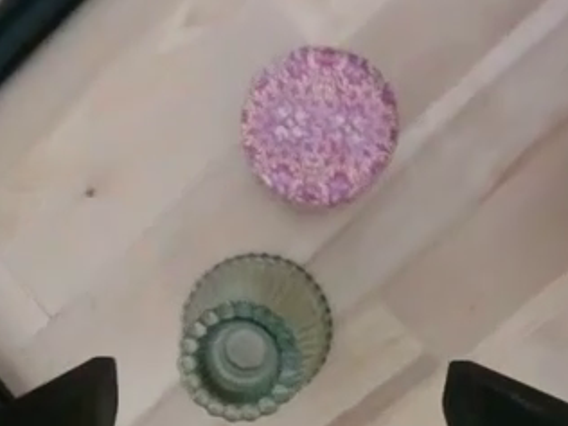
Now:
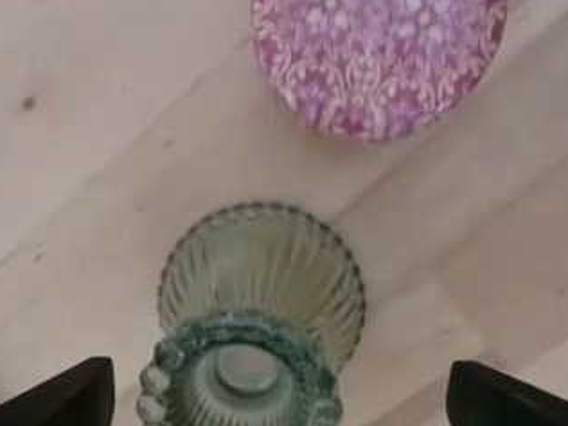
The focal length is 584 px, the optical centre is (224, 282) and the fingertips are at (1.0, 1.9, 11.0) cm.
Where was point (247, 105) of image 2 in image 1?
[240, 187]
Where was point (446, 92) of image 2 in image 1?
[365, 173]
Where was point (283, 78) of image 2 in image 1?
[262, 168]
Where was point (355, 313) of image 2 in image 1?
[323, 327]
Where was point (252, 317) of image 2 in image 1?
[247, 306]
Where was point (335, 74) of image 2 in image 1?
[295, 165]
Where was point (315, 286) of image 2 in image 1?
[293, 306]
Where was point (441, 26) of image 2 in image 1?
[358, 132]
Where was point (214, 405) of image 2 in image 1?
[225, 374]
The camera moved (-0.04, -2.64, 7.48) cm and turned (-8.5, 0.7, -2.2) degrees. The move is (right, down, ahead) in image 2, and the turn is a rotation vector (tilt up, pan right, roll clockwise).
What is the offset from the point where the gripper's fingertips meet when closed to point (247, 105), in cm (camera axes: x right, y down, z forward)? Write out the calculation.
In image 1: (240, 187)
Lens distortion: small
Without the rotation = (240, 187) rotated by (8.5, -0.7, 2.2) degrees = (239, 96)
Parallax in y = 96 - 105 = -9 px, too small to triangulate
Depth ≈ 18.4 cm
Right of the camera = (x - centre x) × depth / focal length = (247 - 224) × 18.4 / 584 = 0.7 cm
Down from the camera = (y - centre y) × depth / focal length = (105 - 282) × 18.4 / 584 = -5.6 cm
From the fingertips = (right, down, depth) - fingertips = (0.7, -5.6, 18.4) - (1.0, 1.9, 11.0) = (-0.3, -7.5, 7.4) cm
Is that point where the fingertips would close? no
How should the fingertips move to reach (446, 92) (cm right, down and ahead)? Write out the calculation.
In image 1: (365, 173)
Lens distortion: small
Without the rotation = (365, 173) rotated by (8.5, -0.7, 2.2) degrees = (369, 86)
Parallax in x = 369 - 446 = -77 px
Pixels from centre = 369 - 224 = 145 px
Depth = (focal length × move right - pixels from centre × move ahead) / parallax = (584 × (-0.04) - 145 × 7.48) / (-77) = (-23.36 - 1084.6) / (-77) = -1107.96 / (-77) = 14.4 cm
Right of the camera = (x - centre x) × depth / focal length = (446 - 224) × 14.4 / 584 = 5.5 cm
Down from the camera = (y - centre y) × depth / focal length = (92 - 282) × 14.4 / 584 = -4.7 cm
From the fingertips = (right, down, depth) - fingertips = (5.5, -4.7, 14.4) - (1.0, 1.9, 11.0) = (4.5, -6.6, 3.4) cm
Is that point where the fingertips would close? no
